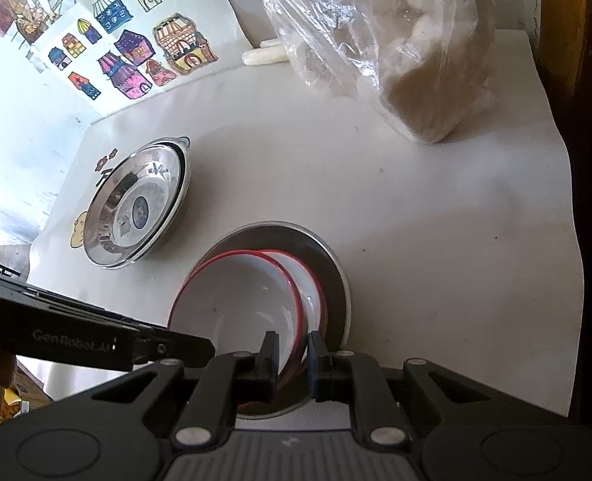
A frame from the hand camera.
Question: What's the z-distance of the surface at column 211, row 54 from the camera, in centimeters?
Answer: I'd say 41.8 centimeters.

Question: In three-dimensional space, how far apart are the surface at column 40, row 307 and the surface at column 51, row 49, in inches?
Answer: The distance is about 23.1 inches.

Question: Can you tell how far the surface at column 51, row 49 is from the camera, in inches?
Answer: That's 15.3 inches.

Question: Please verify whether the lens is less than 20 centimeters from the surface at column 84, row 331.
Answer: Yes.

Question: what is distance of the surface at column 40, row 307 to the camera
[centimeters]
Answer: 8.9 centimeters, roughly.

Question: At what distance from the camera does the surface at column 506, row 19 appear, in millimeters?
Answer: Roughly 256 millimeters.

